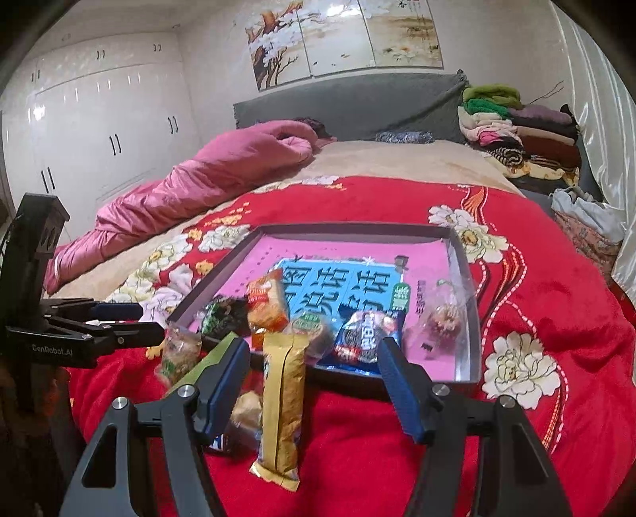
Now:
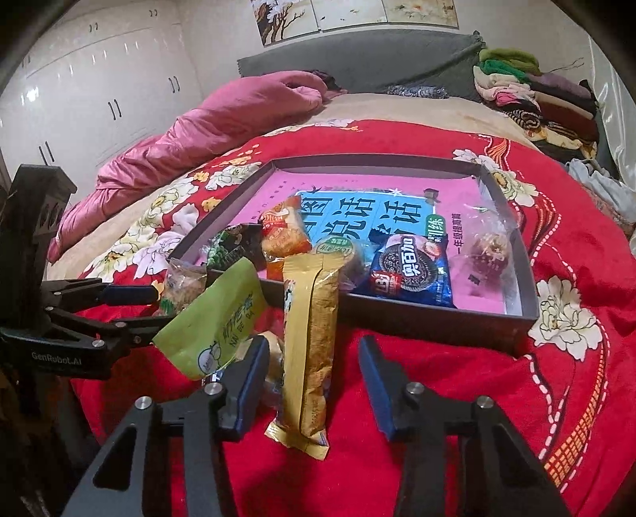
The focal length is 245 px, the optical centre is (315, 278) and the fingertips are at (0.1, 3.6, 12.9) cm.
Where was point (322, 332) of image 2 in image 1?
[291, 396]
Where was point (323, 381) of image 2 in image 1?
[294, 432]
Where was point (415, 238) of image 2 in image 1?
[375, 314]
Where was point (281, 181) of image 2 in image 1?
[267, 247]
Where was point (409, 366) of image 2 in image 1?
[360, 423]
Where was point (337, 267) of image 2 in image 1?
[303, 346]
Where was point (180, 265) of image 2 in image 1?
[178, 329]
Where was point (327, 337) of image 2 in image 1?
[296, 399]
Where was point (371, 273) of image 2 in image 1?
[334, 347]
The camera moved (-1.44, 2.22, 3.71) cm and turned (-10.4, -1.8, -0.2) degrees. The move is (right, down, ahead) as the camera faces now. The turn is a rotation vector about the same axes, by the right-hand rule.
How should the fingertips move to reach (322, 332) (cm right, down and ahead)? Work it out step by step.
Same point in image 1: (291, 396)
Lens distortion: too large to triangulate
Depth by eye ~ 12.2 cm
Right of the camera = (x - centre x) * depth / focal length = (322 - 315) * 12.2 / 245 = 0.3 cm
Down from the camera = (y - centre y) * depth / focal length = (332 - 278) * 12.2 / 245 = 2.7 cm
Offset = (right, down, depth) - fingertips = (0.3, 2.7, 12.2) - (0.1, 3.6, 12.9) = (0.2, -0.9, -0.7) cm
If I closed now, would that point be between the fingertips? maybe
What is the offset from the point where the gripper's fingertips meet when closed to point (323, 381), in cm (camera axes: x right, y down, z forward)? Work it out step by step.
Same point in image 1: (294, 432)
Lens distortion: too large to triangulate
Depth by eye ~ 11.9 cm
Right of the camera ~ 0.4 cm
Down from the camera ~ 5.4 cm
Offset = (right, down, depth) - fingertips = (0.4, 5.4, 11.9) - (0.1, 3.6, 12.9) = (0.3, 1.8, -1.0) cm
If I closed now, would that point be between the fingertips? maybe
